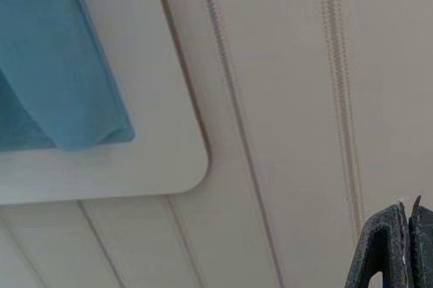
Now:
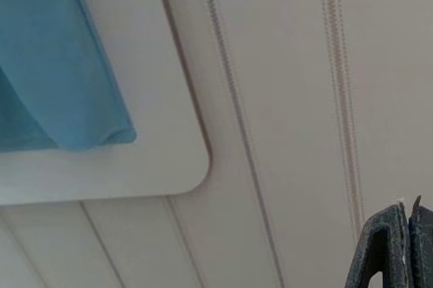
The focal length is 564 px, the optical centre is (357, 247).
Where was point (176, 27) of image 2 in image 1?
[175, 26]
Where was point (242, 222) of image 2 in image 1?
[241, 222]
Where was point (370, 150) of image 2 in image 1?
[369, 149]
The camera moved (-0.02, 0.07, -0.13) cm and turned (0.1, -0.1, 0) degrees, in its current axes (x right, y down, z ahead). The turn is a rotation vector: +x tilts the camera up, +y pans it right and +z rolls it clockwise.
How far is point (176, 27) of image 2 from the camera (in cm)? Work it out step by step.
Same point in image 1: (175, 26)
Lens distortion: small
Without the rotation = (175, 26) rotated by (-0.1, 0.1, 0) degrees = (176, 27)
Parallax in x = 176 - 176 = 0 px, too small to triangulate
Depth by eye: about 59.6 cm
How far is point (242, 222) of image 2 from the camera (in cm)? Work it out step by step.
Same point in image 1: (241, 222)
Lens distortion: small
Without the rotation = (241, 222) rotated by (-0.1, 0.1, 0) degrees = (242, 223)
Parallax in y = 223 - 222 = 1 px, too small to triangulate
Depth by eye: about 76.8 cm
